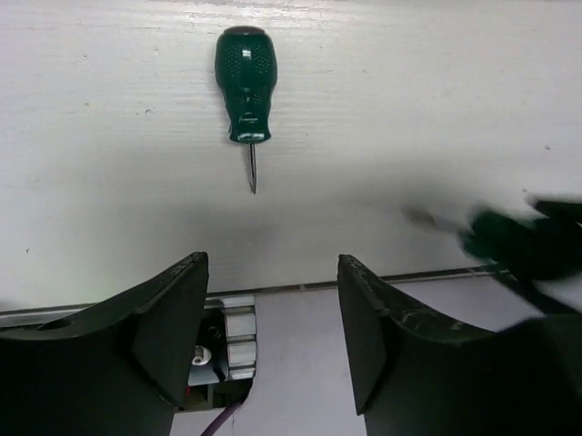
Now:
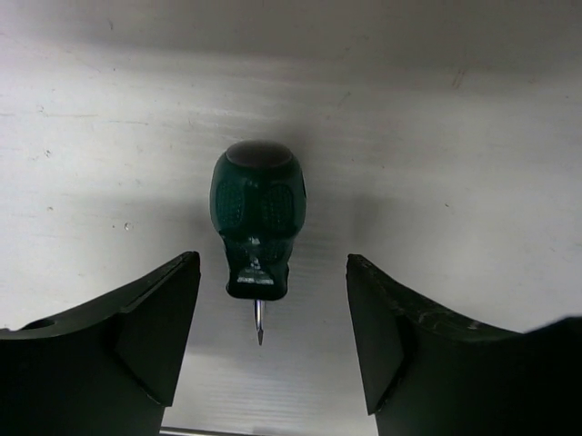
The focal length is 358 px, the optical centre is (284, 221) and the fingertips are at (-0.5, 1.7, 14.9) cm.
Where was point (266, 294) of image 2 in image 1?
[257, 135]
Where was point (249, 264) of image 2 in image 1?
[244, 111]
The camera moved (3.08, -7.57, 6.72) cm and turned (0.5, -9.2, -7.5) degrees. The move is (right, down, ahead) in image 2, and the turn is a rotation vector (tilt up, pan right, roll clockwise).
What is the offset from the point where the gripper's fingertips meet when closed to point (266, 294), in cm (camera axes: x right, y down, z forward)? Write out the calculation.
In image 1: (257, 135)
Lens distortion: small
Without the rotation = (257, 135) rotated by (-0.5, 9.2, 7.5) degrees = (326, 139)
Parallax in y = 139 - 294 = -155 px
Pixels from centre = 139 - 221 = -82 px
Depth = (focal length * move down - pixels from centre * move ahead) / parallax = (358 * (-7.57) - (-82) * 6.72) / (-155) = (-2710.06 - (-551.04)) / (-155) = -2159.02 / (-155) = 13.9 cm
Right of the camera = (x - centre x) * depth / focal length = (266 - 284) * 13.9 / 358 = -0.7 cm
Down from the camera = (y - centre y) * depth / focal length = (294 - 221) * 13.9 / 358 = 2.8 cm
Offset = (right, down, depth) - fingertips = (-0.7, 2.8, 13.9) - (-0.5, 1.7, 14.9) = (-0.2, 1.1, -1.0) cm
Between the fingers? yes
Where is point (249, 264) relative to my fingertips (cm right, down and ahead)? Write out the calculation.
In image 1: (244, 111)
Lens distortion: small
Without the rotation = (244, 111) rotated by (-0.5, 9.2, 7.5) degrees = (316, 114)
Parallax in y = 114 - 264 = -150 px
Pixels from centre = 114 - 221 = -107 px
Depth = (focal length * move down - pixels from centre * move ahead) / parallax = (358 * (-7.57) - (-107) * 6.72) / (-150) = (-2710.06 - (-719.04)) / (-150) = -1991.02 / (-150) = 13.3 cm
Right of the camera = (x - centre x) * depth / focal length = (249 - 284) * 13.3 / 358 = -1.3 cm
Down from the camera = (y - centre y) * depth / focal length = (264 - 221) * 13.3 / 358 = 1.6 cm
Offset = (right, down, depth) - fingertips = (-1.3, 1.6, 13.3) - (-0.5, 1.7, 14.9) = (-0.8, -0.1, -1.6) cm
Between the fingers? maybe
